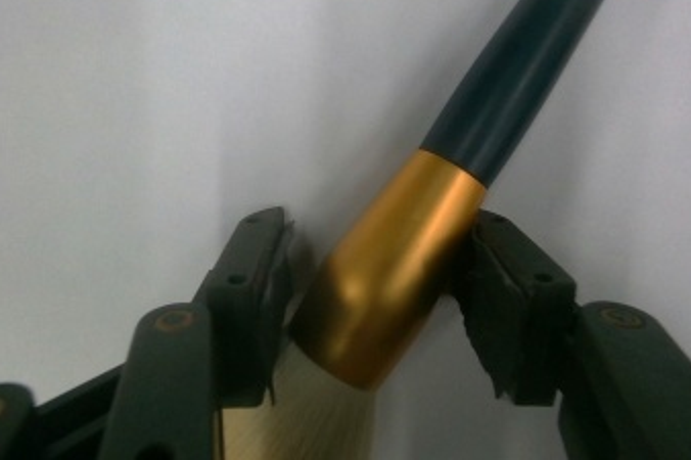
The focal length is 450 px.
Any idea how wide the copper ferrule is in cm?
2.0 cm

